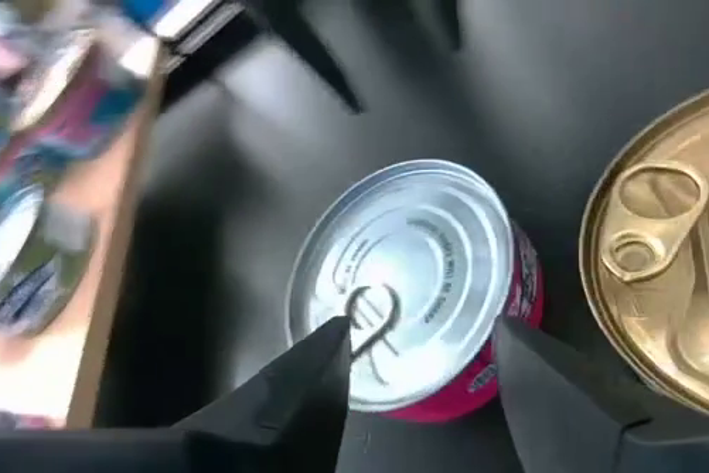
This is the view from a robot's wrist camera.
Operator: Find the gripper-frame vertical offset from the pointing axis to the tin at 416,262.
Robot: 0.7 centimeters up
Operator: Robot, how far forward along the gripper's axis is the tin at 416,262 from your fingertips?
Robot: roughly 3.3 centimeters
